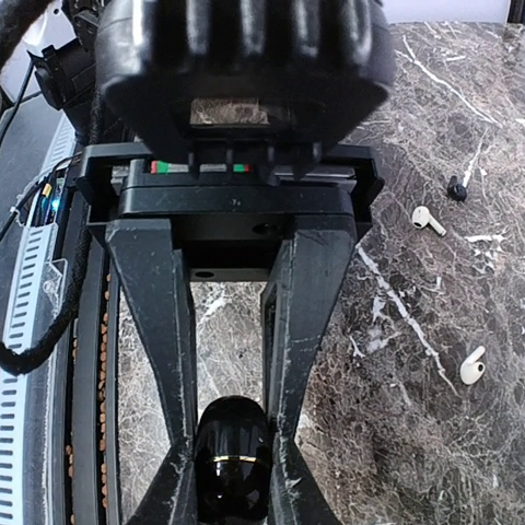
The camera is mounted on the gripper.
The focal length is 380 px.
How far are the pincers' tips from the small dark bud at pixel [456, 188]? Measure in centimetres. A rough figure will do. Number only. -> 30
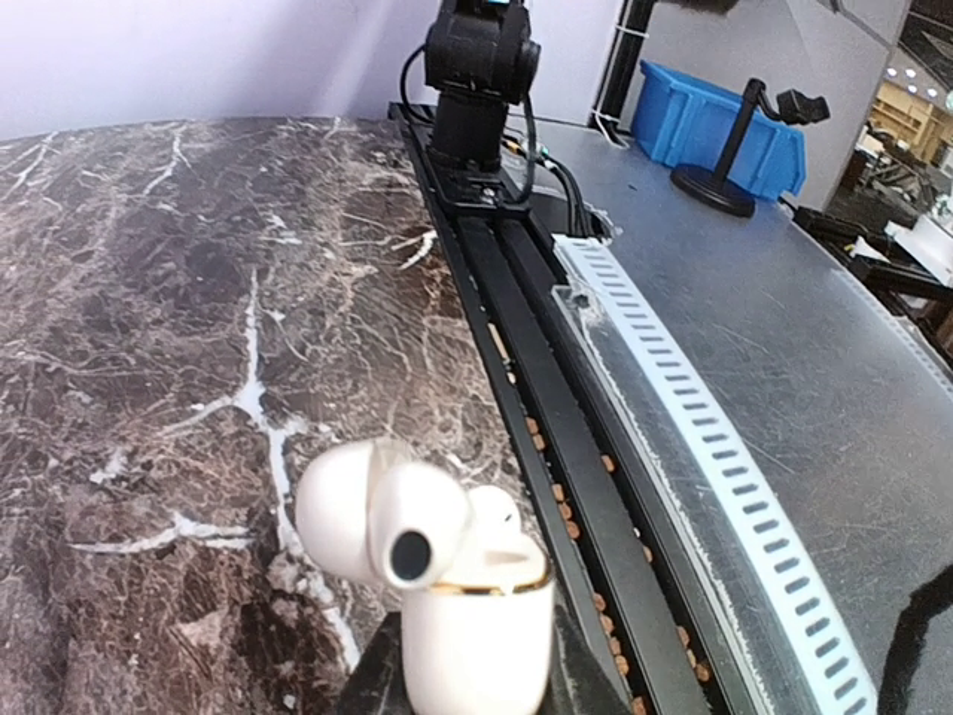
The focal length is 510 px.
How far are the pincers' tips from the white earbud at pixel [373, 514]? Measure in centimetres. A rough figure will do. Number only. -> 5
